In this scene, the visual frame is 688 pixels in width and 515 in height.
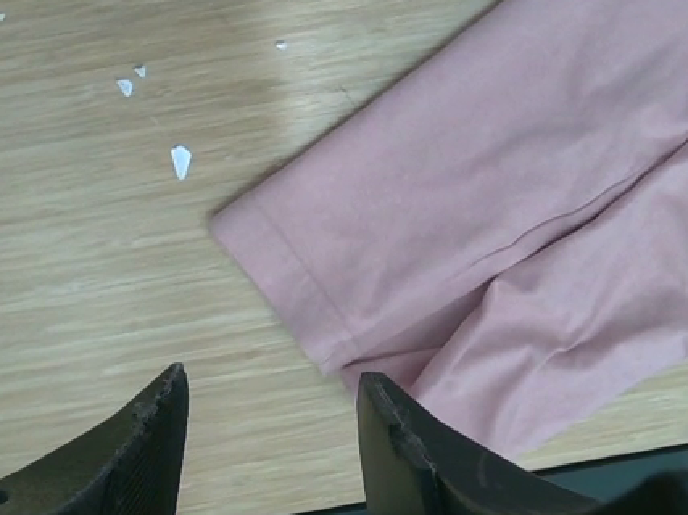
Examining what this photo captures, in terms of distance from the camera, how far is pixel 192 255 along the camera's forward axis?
12.58 inches

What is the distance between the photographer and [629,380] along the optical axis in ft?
1.253

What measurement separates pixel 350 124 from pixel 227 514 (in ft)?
0.790

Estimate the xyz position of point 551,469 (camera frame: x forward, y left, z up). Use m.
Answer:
(0.396, -0.129, -0.132)

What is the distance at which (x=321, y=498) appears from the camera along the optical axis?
14.90 inches

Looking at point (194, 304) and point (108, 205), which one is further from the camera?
point (194, 304)

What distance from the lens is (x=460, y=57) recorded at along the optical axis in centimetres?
30.6

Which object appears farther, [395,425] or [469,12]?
[469,12]

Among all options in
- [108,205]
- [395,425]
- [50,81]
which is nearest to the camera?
[395,425]

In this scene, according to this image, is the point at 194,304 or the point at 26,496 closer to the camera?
the point at 26,496

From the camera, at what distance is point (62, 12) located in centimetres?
27.6

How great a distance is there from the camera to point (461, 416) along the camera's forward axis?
1.224 feet

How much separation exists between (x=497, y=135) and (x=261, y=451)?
0.216m

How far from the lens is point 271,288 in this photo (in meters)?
0.331

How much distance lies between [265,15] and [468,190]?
13.0cm

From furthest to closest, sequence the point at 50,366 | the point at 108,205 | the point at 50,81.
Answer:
the point at 50,366
the point at 108,205
the point at 50,81

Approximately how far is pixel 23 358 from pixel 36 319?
0.025 m

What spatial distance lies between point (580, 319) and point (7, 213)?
310 millimetres

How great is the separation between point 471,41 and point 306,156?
9.2 centimetres

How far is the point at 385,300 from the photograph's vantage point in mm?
343

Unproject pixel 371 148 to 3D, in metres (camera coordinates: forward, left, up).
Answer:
(0.316, -0.013, 0.053)

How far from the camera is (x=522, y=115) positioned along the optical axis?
32.1cm

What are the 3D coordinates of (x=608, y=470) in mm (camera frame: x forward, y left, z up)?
(400, -165, -134)
